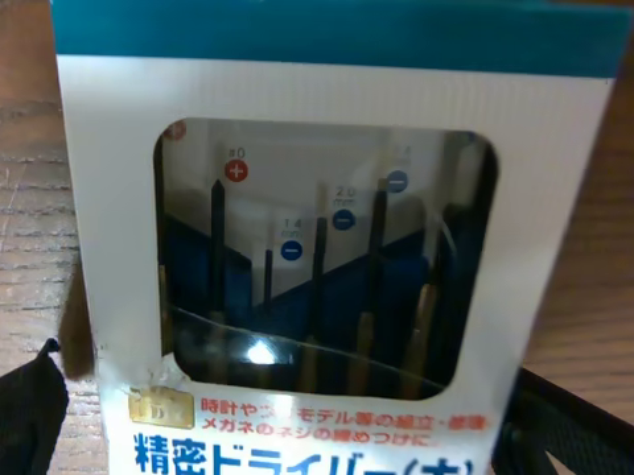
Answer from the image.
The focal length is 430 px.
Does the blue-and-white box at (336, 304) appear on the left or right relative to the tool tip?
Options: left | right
right

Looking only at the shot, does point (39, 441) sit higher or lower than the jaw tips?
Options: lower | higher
lower

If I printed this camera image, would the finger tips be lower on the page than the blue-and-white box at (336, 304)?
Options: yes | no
yes

